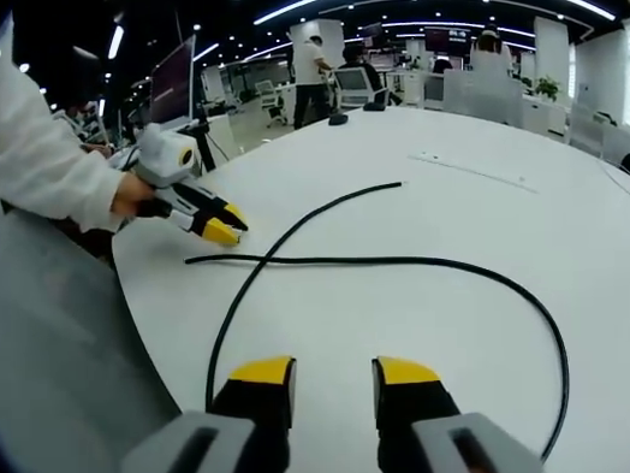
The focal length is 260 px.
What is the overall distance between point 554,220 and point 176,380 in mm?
544

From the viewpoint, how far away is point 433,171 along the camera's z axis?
0.44 m

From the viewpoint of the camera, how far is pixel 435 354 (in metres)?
0.17

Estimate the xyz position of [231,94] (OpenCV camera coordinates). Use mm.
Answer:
(-2086, -3434, 5235)

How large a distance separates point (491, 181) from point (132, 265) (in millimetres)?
669

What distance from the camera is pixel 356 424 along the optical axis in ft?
0.48

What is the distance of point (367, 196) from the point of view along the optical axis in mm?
393

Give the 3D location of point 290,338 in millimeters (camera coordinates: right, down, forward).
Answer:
(-24, 93, 218)

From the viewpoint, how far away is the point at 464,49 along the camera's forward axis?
1969mm

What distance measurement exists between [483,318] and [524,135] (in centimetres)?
84.4

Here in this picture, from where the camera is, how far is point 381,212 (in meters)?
0.35

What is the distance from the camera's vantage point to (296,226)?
35.2 cm

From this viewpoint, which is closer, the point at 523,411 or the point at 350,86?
the point at 523,411

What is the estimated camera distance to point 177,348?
0.732 ft

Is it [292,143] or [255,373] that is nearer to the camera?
[255,373]

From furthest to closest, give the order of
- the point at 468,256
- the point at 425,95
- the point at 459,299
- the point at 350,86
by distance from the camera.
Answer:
the point at 350,86
the point at 425,95
the point at 468,256
the point at 459,299

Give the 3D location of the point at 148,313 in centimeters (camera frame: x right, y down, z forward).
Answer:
(-22.1, 9.6, 27.0)

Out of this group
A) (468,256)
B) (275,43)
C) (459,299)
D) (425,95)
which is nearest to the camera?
(459,299)

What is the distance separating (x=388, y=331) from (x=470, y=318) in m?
0.08

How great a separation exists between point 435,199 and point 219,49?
21.281ft

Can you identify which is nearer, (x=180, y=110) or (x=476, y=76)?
(x=180, y=110)

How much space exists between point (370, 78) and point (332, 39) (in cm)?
399.6

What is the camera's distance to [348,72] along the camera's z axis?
2.35 meters
